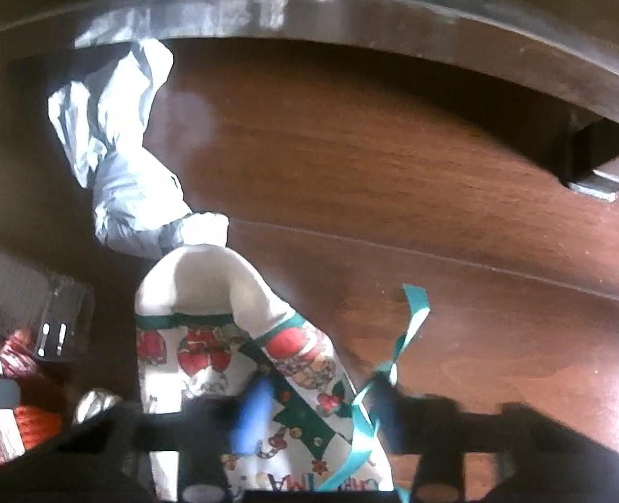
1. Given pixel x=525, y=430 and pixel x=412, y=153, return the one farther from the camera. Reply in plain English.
Measured from the camera, the farther of pixel x=525, y=430 and pixel x=412, y=153 is pixel x=412, y=153.
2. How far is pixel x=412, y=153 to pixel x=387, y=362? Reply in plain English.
Pixel x=412, y=153 and pixel x=387, y=362 are 11.3 cm apart.
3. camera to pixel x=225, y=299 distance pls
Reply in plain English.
From where the picture was taken, pixel x=225, y=299 is about 17.8 cm away.
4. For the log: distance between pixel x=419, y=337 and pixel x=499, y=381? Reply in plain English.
The Euclidean distance from pixel x=419, y=337 to pixel x=499, y=381 measures 5.4 cm.
